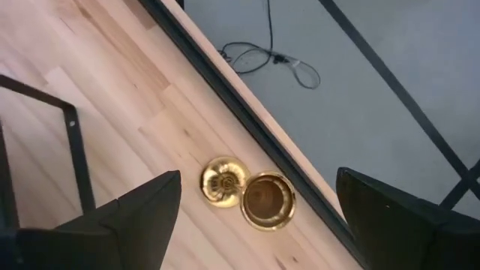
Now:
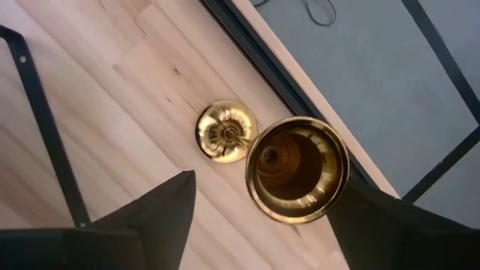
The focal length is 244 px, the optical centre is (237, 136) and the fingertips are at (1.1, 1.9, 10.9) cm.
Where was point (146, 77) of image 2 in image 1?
[163, 138]
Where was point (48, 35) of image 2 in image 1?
[94, 107]
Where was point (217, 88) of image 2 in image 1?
[219, 147]
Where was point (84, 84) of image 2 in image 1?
[115, 142]
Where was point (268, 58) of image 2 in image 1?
[258, 125]
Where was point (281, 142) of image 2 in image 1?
[261, 185]
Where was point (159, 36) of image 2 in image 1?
[175, 107]
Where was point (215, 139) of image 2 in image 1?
[216, 188]
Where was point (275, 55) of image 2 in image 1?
[263, 122]
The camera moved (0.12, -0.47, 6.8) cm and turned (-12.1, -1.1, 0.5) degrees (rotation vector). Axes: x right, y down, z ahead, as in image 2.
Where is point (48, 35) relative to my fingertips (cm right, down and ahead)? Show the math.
Match in image 1: (94, 107)
Lens distortion: small
Without the rotation = (94, 107) rotated by (12.1, 1.1, -0.5) degrees = (93, 55)
Shift in x = 93 − 48 = 45 px
Pixels from centre = 93 − 237 = -144 px
Depth = (focal length × move right − pixels from centre × move ahead) ÷ shift = (244 × 0.12 − (-144) × 6.8) ÷ 45 = (29.28 − (-979.2)) ÷ 45 = 1008.48 ÷ 45 = 22.4 cm
Right of the camera ≈ -17.6 cm
Down from the camera ≈ -9.4 cm
Offset = (right, down, depth) − fingertips = (-17.6, -9.4, 22.4) − (1.1, 1.9, 10.9) = (-18.7, -11.3, 11.5) cm
Between the fingers? no
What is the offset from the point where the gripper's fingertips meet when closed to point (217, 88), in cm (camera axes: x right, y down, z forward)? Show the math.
Match in image 1: (219, 147)
Lens distortion: small
Without the rotation = (219, 147) rotated by (12.1, 1.1, -0.5) degrees = (223, 95)
Shift in y = 95 − 88 = 7 px, too small to triangulate
Depth ≈ 25.6 cm
Right of the camera = (x − centre x) × depth ÷ focal length = (217 − 237) × 25.6 ÷ 244 = -2.1 cm
Down from the camera = (y − centre y) × depth ÷ focal length = (88 − 136) × 25.6 ÷ 244 = -5.0 cm
Offset = (right, down, depth) − fingertips = (-2.1, -5.0, 25.6) − (1.1, 1.9, 10.9) = (-3.2, -6.9, 14.7) cm
Between the fingers? no
